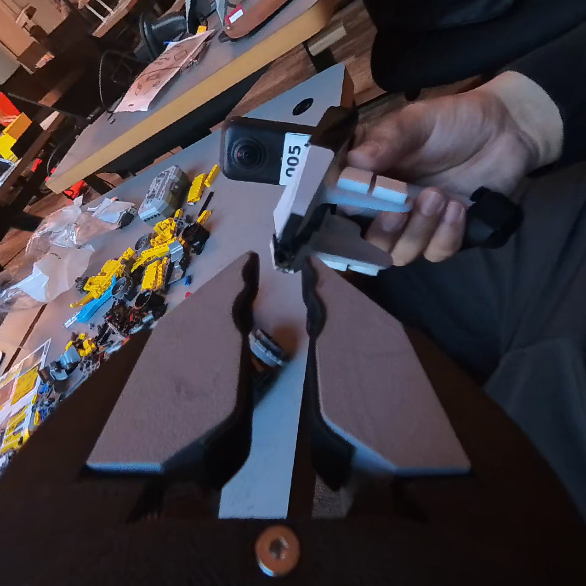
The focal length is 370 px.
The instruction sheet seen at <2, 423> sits 20.1 inches from the camera.
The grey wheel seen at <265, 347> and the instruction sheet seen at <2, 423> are 18.7 inches apart.
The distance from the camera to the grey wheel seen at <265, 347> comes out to 11.0 inches.
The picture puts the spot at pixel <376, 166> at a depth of 7.9 inches.
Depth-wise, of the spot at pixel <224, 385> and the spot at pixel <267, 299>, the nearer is the spot at pixel <224, 385>.
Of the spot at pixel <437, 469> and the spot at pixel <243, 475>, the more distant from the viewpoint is the spot at pixel <243, 475>.
